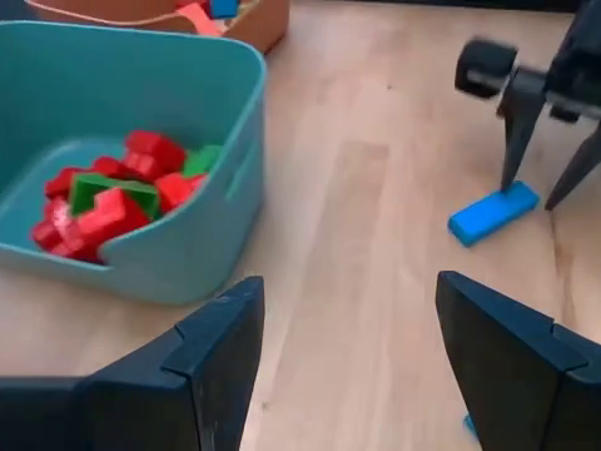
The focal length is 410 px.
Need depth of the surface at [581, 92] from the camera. 287mm.
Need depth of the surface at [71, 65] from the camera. 362mm.
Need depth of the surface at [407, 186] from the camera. 361mm.
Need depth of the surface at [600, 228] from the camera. 318mm.
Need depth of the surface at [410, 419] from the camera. 247mm.
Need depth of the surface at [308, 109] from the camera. 435mm.
